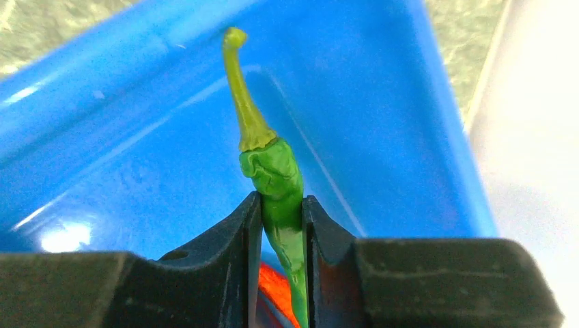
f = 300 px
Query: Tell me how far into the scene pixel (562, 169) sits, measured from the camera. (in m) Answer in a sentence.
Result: It's roughly 0.282m from the lens.
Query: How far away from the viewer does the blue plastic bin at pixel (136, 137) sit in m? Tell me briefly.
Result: Roughly 0.200m from the viewpoint.
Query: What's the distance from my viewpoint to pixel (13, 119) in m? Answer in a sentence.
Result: I'd estimate 0.075m.
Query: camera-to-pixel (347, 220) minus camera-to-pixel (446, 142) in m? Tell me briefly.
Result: About 0.138m further away.
